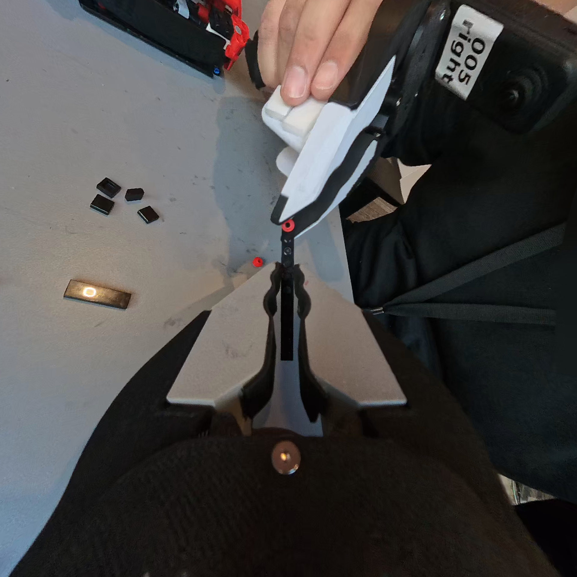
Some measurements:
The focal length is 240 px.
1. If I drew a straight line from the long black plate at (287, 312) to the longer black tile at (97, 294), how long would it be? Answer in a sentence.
Between the long black plate at (287, 312) and the longer black tile at (97, 294), the distance is 10 cm.
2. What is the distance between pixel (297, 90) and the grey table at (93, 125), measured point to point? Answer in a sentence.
The distance separating pixel (297, 90) and the grey table at (93, 125) is roughly 12 cm.
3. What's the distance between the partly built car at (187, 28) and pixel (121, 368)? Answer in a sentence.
Between the partly built car at (187, 28) and pixel (121, 368), the distance is 23 cm.
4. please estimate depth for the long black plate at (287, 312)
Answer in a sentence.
The z-distance from the camera to the long black plate at (287, 312) is 15 cm.
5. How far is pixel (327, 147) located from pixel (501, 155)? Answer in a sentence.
The direct distance between pixel (327, 147) and pixel (501, 155) works out to 23 cm.
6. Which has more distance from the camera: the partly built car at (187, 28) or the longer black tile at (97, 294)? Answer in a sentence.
Between the longer black tile at (97, 294) and the partly built car at (187, 28), the more distant from the lens is the partly built car.
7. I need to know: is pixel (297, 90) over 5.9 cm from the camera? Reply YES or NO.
YES
